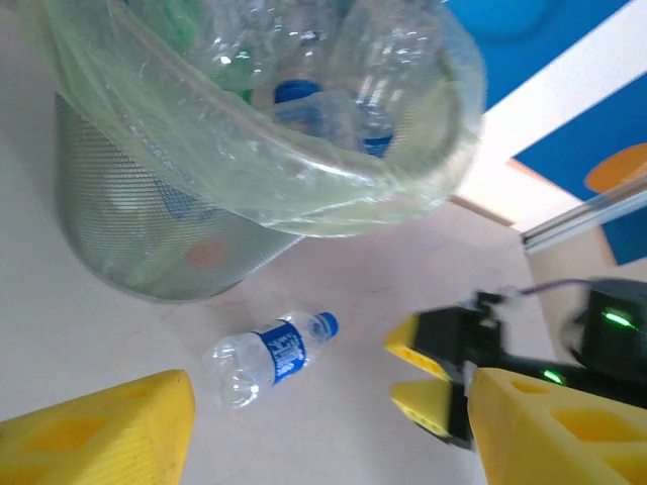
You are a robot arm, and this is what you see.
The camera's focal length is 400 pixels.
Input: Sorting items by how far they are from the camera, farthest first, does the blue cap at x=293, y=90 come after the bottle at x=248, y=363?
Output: yes
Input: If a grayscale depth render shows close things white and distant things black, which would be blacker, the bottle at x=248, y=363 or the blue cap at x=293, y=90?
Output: the bottle
